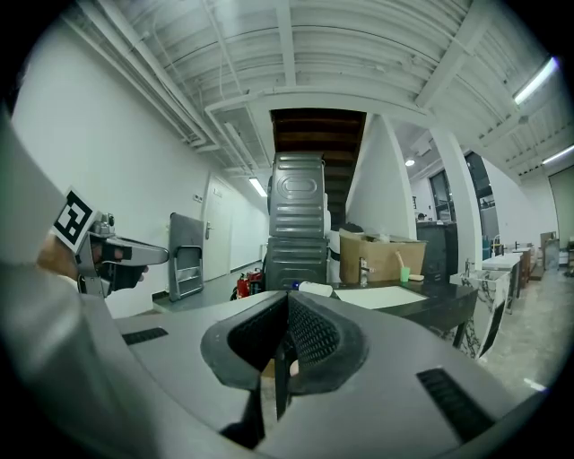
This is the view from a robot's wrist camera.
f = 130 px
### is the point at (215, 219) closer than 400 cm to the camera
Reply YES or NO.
YES

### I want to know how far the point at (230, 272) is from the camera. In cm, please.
308.9 cm

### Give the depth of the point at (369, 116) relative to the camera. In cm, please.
135.7 cm

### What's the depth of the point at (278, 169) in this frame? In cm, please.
124.1 cm

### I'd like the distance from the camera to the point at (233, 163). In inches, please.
108.2 in

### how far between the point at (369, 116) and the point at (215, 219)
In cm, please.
317.0 cm

